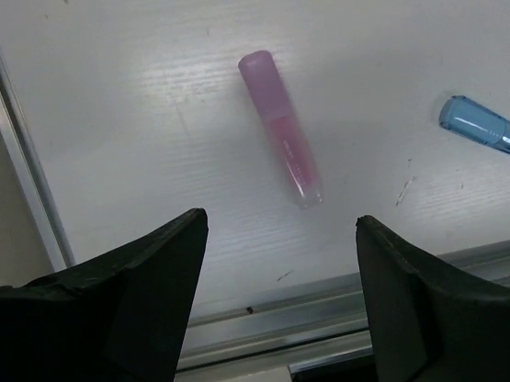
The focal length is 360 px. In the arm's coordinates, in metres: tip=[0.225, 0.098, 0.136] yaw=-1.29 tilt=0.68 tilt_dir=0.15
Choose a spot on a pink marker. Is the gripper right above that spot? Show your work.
Pink marker: pixel (281, 140)
Spot straight below the gripper: (269, 166)
Offset right in the image ~ 0.008 m
Offset up in the image ~ 0.021 m
Image right, in the arm's axes = (cos(yaw), sin(yaw)) = (cos(-1.29), sin(-1.29)) = (0.277, -0.961)
Image up, in the arm's axes = (-sin(yaw), cos(yaw)) = (0.961, 0.277)
Move = offset right * image right + offset up * image up = 0.008 * (0.277, -0.961) + 0.021 * (0.961, 0.277) = (0.022, -0.002) m
New position = tip + move = (0.225, 0.098) + (0.022, -0.002) = (0.247, 0.096) m
Distance to move = sqrt(0.022**2 + (-0.002)**2) = 0.022 m
Lined up (within 0.02 m)? 0.022 >= 0.02, so no
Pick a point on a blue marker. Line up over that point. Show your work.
Blue marker: pixel (487, 128)
Spot straight below the gripper: (269, 166)
Offset right in the image ~ 0.166 m
Offset up in the image ~ 0.029 m
Image right, in the arm's axes = (cos(yaw), sin(yaw)) = (cos(-1.29), sin(-1.29)) = (0.277, -0.961)
Image up, in the arm's axes = (-sin(yaw), cos(yaw)) = (0.961, 0.277)
Move = offset right * image right + offset up * image up = 0.166 * (0.277, -0.961) + 0.029 * (0.961, 0.277) = (0.074, -0.151) m
New position = tip + move = (0.225, 0.098) + (0.074, -0.151) = (0.299, -0.053) m
Distance to move = sqrt(0.074**2 + (-0.151)**2) = 0.168 m
Lined up to begin with (within 0.02 m)? 0.168 >= 0.02, so no
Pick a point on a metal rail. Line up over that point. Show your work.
Metal rail: pixel (342, 309)
Spot straight below the gripper: (269, 166)
Offset right in the image ~ 0.063 m
Offset up in the image ~ -0.132 m
Image right, in the arm's axes = (cos(yaw), sin(yaw)) = (cos(-1.29), sin(-1.29)) = (0.277, -0.961)
Image up, in the arm's axes = (-sin(yaw), cos(yaw)) = (0.961, 0.277)
Move = offset right * image right + offset up * image up = 0.063 * (0.277, -0.961) + (-0.132) * (0.961, 0.277) = (-0.109, -0.097) m
New position = tip + move = (0.225, 0.098) + (-0.109, -0.097) = (0.116, 0.001) m
Distance to move = sqrt((-0.109)**2 + (-0.097)**2) = 0.146 m
Lined up to begin with (within 0.02 m)? 0.146 >= 0.02, so no
